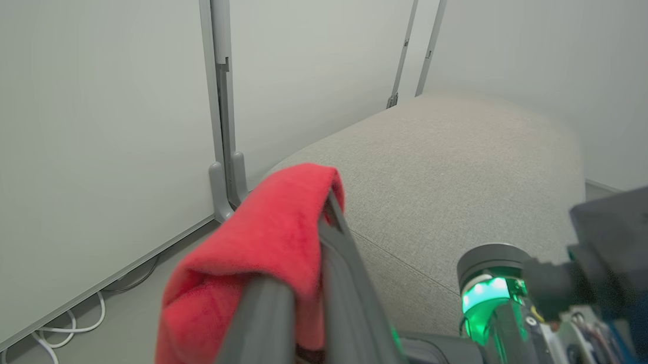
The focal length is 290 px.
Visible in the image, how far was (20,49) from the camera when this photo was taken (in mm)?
363

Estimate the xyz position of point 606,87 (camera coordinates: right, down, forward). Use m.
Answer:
(1.065, -0.354, 1.047)

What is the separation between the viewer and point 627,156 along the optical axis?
1.093m

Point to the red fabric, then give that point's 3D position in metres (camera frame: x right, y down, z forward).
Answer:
(268, 243), at (-0.014, 0.016, 0.073)

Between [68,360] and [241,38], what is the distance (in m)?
0.785

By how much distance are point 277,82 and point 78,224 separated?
1.920ft

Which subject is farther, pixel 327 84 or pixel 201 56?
pixel 327 84

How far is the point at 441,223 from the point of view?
44.5 cm

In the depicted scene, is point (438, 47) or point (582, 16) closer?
point (582, 16)

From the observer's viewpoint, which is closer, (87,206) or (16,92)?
(16,92)

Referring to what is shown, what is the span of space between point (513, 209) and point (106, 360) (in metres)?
0.823

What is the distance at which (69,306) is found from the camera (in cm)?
57.0

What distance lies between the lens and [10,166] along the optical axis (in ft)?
1.334

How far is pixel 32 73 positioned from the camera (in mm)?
385

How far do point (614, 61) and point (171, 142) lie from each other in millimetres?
1489

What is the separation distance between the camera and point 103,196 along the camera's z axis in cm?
54.7

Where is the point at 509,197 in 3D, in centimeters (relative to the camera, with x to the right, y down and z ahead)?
(32.6, 2.8, 50.9)

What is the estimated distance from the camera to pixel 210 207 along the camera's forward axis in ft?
2.667
